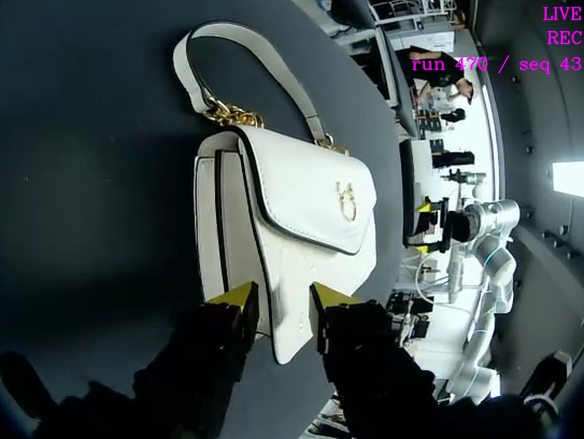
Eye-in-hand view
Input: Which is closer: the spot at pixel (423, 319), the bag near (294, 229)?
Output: bag near (294, 229)
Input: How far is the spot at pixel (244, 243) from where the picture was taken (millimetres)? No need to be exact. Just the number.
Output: 119
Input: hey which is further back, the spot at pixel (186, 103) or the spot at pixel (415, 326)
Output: spot at pixel (415, 326)
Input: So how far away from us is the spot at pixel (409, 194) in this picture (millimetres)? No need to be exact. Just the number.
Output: 1534
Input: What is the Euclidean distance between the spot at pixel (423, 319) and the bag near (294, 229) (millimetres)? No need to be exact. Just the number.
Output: 5232
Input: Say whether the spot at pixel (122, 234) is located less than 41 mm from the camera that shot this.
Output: no
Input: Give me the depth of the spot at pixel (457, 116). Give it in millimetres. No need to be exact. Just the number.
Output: 3610
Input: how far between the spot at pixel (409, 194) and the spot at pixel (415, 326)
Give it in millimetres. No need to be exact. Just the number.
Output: 4071
